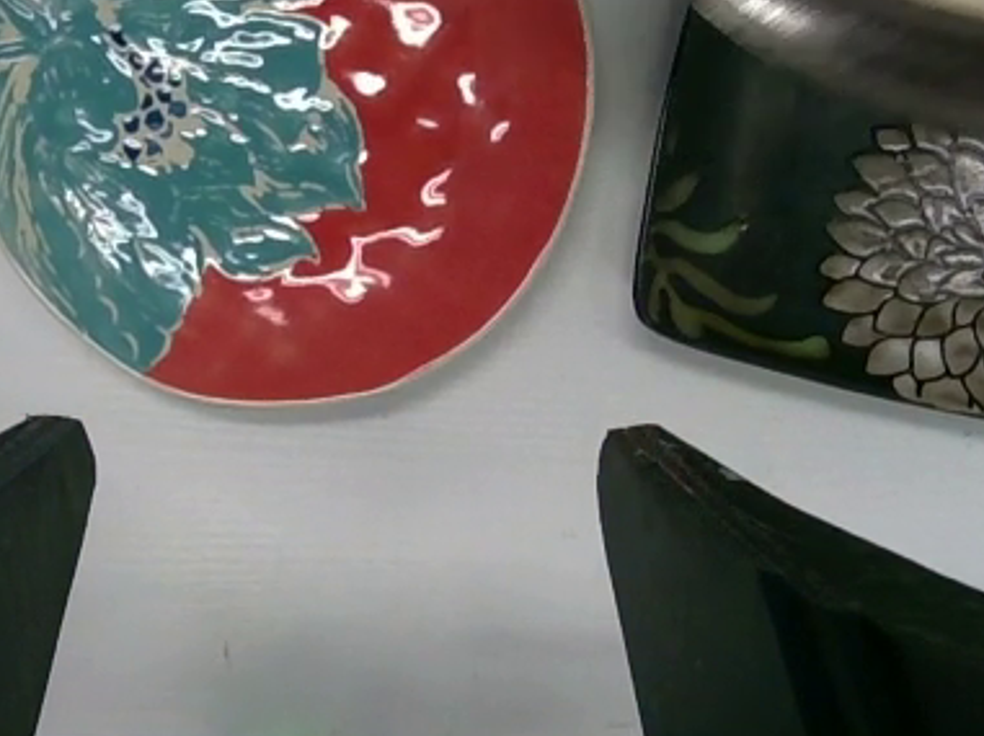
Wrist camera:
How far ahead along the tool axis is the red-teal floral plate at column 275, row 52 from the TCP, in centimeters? 21.6 centimeters.
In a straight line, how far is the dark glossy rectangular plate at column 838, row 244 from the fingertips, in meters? 0.266 meters.
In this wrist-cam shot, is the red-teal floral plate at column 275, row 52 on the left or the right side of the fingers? Left.
